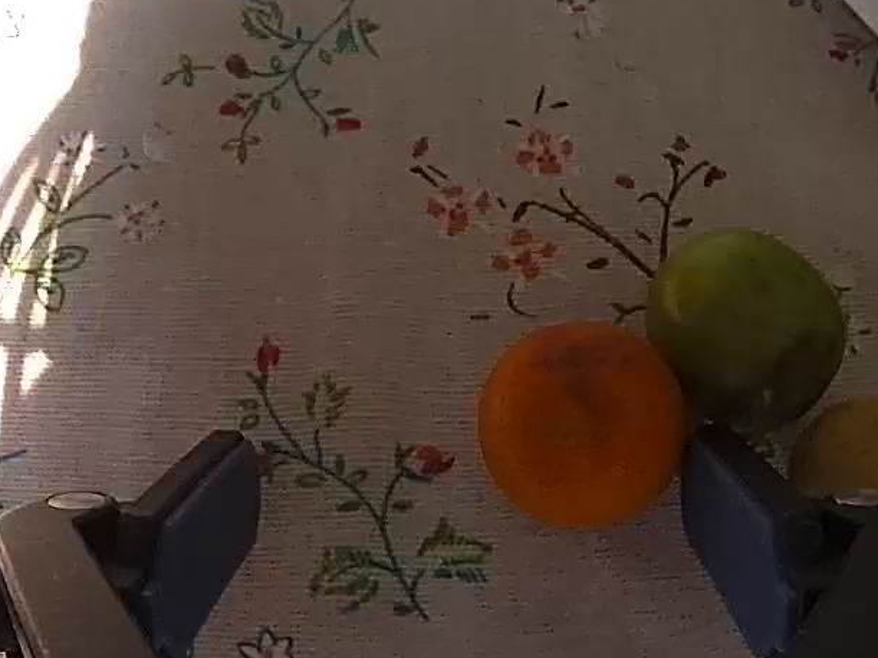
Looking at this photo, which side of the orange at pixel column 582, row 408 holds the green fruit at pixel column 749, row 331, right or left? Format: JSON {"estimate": "right"}
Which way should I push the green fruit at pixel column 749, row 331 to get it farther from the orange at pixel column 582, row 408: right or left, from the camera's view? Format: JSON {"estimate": "right"}
